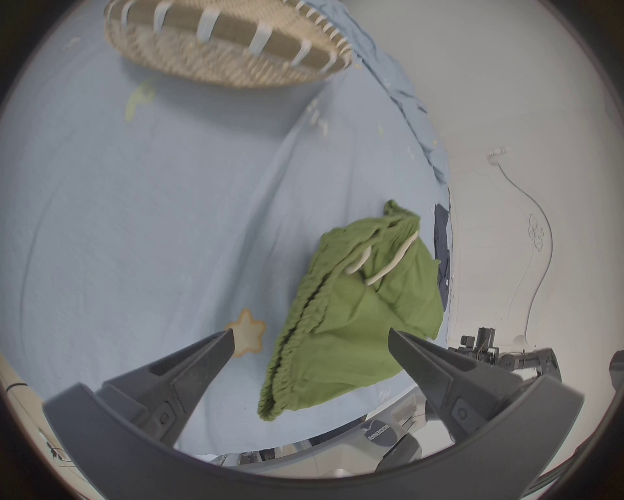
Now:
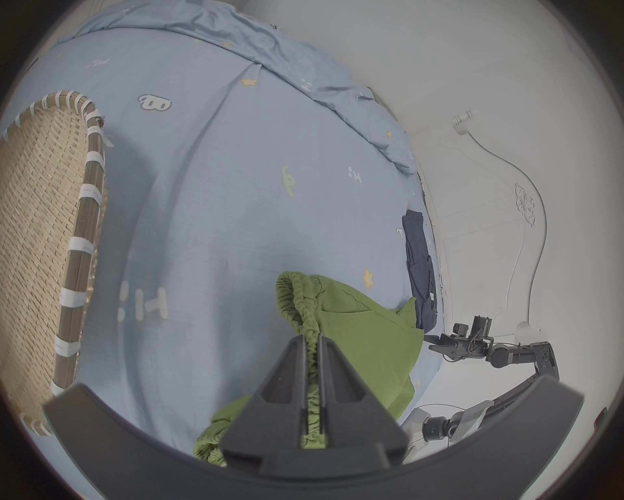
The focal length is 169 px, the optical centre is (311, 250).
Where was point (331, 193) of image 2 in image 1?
[399, 152]
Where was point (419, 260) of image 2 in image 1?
[442, 245]
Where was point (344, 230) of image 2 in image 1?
[405, 177]
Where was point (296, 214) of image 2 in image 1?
[384, 147]
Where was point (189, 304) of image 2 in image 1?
[337, 140]
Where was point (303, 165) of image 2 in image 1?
[387, 127]
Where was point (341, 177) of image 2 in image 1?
[404, 148]
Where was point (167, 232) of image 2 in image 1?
[332, 104]
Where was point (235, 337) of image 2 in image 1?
[355, 176]
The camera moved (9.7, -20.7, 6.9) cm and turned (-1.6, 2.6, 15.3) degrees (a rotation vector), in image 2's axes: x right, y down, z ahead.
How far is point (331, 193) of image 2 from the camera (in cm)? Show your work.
Same point in image 1: (399, 152)
Lens distortion: too large to triangulate
Depth ~ 29.8 cm
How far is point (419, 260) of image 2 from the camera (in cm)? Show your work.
Same point in image 1: (442, 245)
Lens distortion: too large to triangulate
Depth ~ 52.1 cm
